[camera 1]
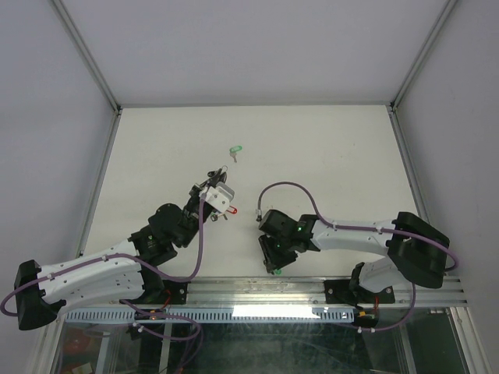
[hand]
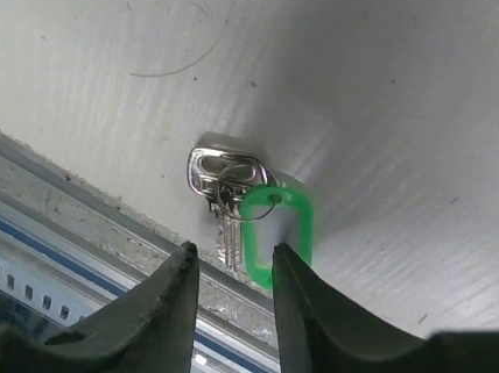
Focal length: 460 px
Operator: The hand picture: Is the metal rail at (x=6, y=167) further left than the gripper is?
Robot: Yep
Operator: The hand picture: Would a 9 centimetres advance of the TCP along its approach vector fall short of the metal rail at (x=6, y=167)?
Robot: Nope
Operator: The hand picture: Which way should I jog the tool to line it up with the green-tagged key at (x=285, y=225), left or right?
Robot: Right
